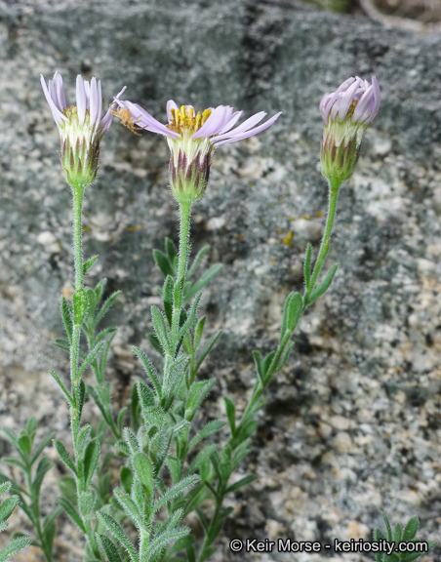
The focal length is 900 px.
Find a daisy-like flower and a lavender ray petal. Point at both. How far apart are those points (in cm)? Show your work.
Daisy-like flower: at (193, 139), depth: about 12.2 cm
Lavender ray petal: at (247, 132), depth: about 12.0 cm
Offset in the image plane: about 0.7 cm
Depth offset = 12.2 - 12.0 = 0.2 cm
Distance = sqrt(offset in the image plane^2 + depth offset^2) = sqrt(0.7^2 + 0.2^2) = 0.7 cm
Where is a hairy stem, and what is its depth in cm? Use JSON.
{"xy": [181, 265], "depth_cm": 12.0}
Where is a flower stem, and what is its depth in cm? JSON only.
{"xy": [76, 328], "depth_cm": 12.4}
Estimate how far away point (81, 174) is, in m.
0.123
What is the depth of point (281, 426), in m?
0.157
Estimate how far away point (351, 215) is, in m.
0.172
